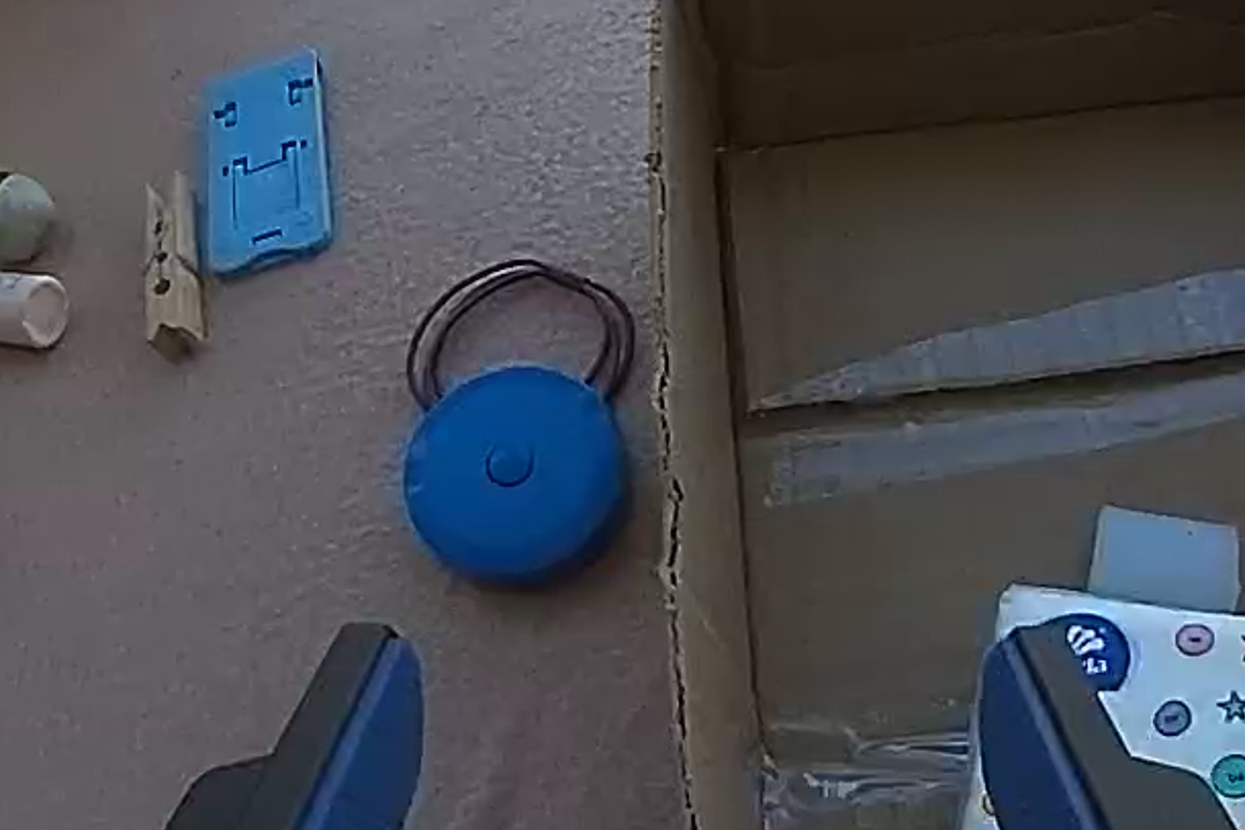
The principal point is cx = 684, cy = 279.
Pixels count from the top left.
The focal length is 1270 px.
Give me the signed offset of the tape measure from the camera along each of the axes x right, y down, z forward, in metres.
(-0.040, 0.027, 0.271)

